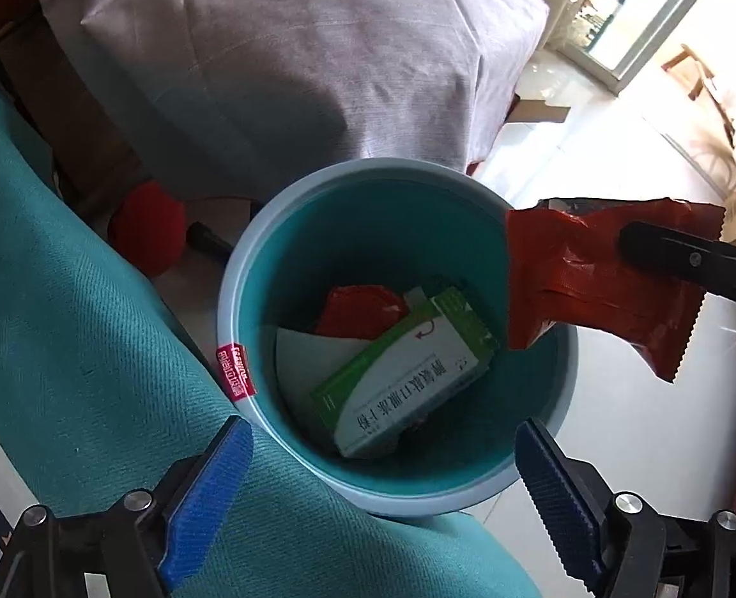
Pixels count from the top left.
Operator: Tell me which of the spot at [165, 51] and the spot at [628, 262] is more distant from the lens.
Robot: spot at [165, 51]
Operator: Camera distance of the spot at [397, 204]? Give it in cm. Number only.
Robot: 29.7
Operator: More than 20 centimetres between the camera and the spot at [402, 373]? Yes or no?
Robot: Yes
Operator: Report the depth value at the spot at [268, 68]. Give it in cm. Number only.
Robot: 25.1
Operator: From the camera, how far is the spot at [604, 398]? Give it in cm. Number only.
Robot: 72.4
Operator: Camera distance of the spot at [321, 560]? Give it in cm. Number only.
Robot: 13.1
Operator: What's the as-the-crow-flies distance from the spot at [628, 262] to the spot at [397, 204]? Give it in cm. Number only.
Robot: 18.8
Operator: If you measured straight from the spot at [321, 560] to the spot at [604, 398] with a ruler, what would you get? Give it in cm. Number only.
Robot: 80.7
